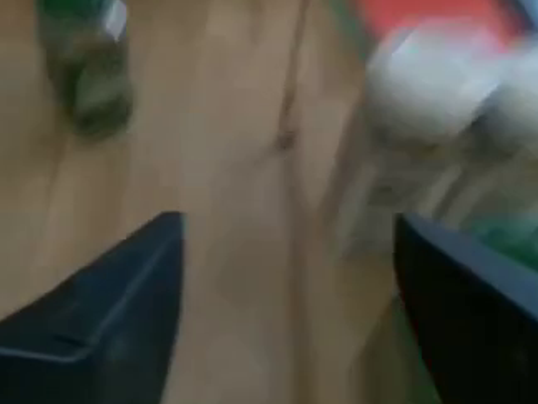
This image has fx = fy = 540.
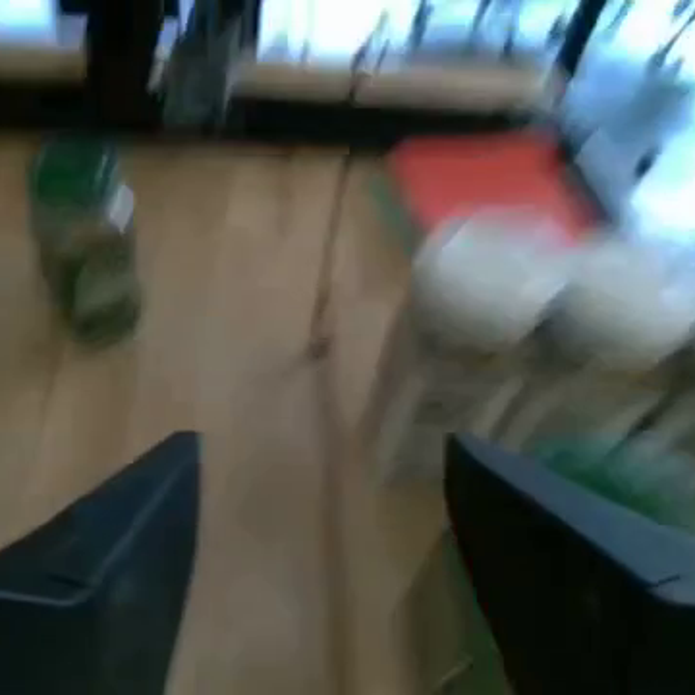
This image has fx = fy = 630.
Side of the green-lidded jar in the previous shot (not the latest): left.
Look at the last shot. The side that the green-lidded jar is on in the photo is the left.
